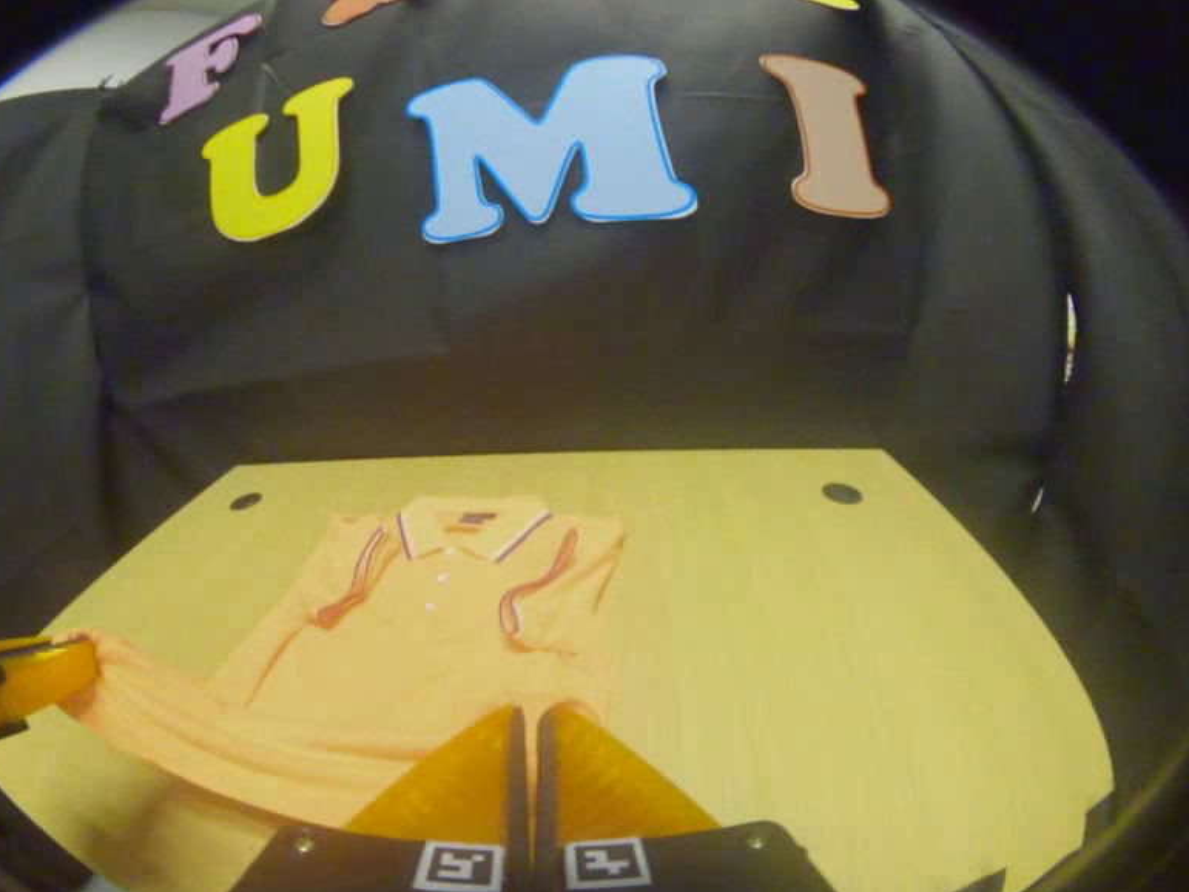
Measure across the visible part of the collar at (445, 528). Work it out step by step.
True span ≈ 15.4 cm
Opposite edges: (398, 528), (534, 528)
Span in pixels = 534 − 398 = 136 px
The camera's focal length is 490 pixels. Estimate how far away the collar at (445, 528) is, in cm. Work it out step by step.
Depth = focal length × true span / span in pixels = 490 × 15.4 / 136 = 55.5 cm
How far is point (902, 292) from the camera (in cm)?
47.7
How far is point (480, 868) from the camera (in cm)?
6.0
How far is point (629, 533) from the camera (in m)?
0.520
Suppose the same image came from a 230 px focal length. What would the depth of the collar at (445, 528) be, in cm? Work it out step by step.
Depth = focal length × true span / span in pixels = 230 × 15.4 / 136 = 26.0 cm
